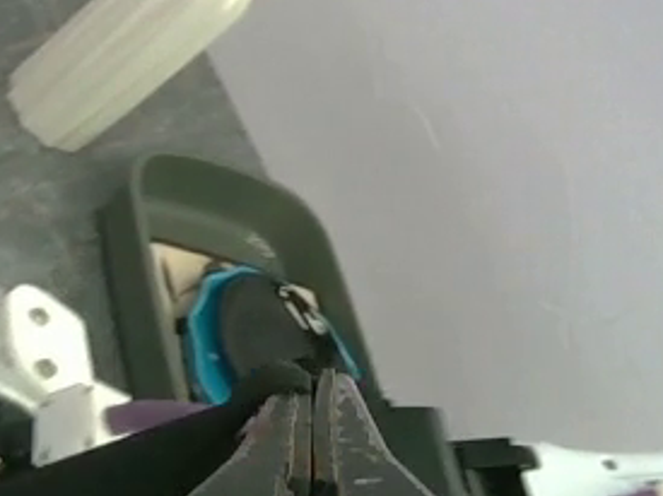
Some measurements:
closest to cam between the point at <341, 297> and the point at <30, 292>?
[A] the point at <341, 297>
[B] the point at <30, 292>
B
Find the depth of the point at <562, 410>.
[A] 1491 millimeters
[B] 914 millimeters
B
Depth of the point at <360, 133> minus depth of the point at <124, 169>?
[A] 108 millimeters
[B] 446 millimeters
[C] 173 millimeters
[D] 278 millimeters
C
What is the distance between the camera and the point at <444, 63>?
[A] 197 millimeters
[B] 557 millimeters
[C] 936 millimeters
[D] 332 millimeters
C
Depth to the point at <603, 232>, please.
[A] 877 millimeters
[B] 527 millimeters
[C] 1457 millimeters
A
Based on this photo, what's the distance between the point at <360, 133> and the point at <444, 63>?
[A] 115 millimeters
[B] 180 millimeters
A
